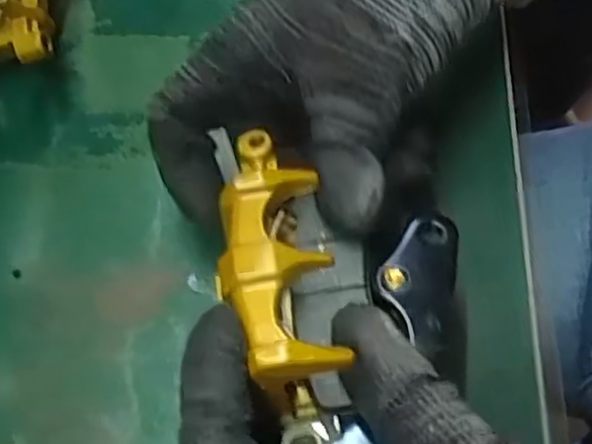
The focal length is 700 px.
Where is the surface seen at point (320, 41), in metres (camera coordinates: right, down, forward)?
(0.008, -0.060, 0.232)

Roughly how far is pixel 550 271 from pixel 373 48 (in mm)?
268

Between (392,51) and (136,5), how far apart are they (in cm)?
16.2

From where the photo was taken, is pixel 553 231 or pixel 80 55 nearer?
pixel 80 55

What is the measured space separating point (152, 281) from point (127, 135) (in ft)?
0.231

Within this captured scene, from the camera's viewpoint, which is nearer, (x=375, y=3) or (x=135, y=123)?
(x=375, y=3)

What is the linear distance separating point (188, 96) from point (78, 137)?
89 mm

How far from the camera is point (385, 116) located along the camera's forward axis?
23.3cm

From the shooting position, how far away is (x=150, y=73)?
0.320 m

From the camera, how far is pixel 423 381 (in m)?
0.180

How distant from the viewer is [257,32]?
0.235 m

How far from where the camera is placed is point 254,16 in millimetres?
235

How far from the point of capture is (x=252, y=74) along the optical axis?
24.0 centimetres

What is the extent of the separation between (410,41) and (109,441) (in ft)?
0.566

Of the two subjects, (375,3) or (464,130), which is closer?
(375,3)

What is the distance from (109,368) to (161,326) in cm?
2.4

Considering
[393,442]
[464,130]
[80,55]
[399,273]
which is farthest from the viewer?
[80,55]

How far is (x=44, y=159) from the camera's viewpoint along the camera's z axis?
1.012 feet

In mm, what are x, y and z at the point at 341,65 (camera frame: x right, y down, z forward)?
(15, -52, 231)

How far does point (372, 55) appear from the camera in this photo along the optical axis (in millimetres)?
226

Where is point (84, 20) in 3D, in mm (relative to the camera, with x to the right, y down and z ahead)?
(-100, -96, 338)

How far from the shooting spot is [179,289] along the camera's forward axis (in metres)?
0.275

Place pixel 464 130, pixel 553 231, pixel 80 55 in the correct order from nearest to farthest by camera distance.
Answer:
pixel 464 130
pixel 80 55
pixel 553 231
